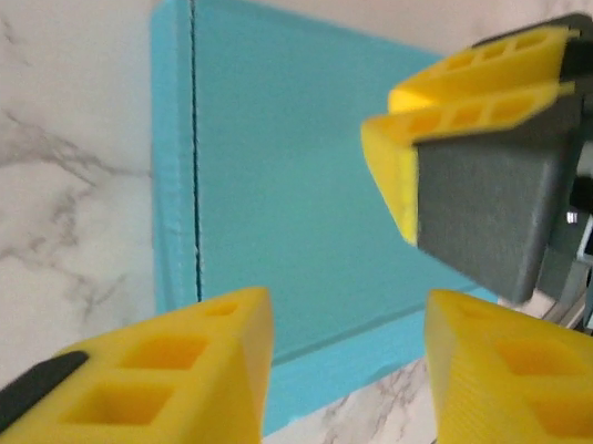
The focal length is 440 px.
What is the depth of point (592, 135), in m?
0.091
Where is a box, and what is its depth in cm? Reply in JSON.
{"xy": [266, 197], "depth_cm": 15.4}
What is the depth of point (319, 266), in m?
0.172
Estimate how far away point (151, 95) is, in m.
0.153
